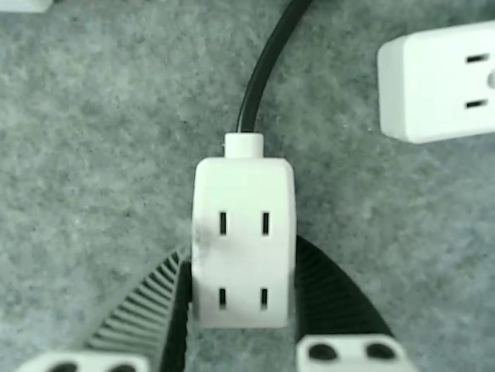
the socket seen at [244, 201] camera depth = 0.096 m
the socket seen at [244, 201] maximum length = 0.054 m
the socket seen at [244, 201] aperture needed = 0.029 m
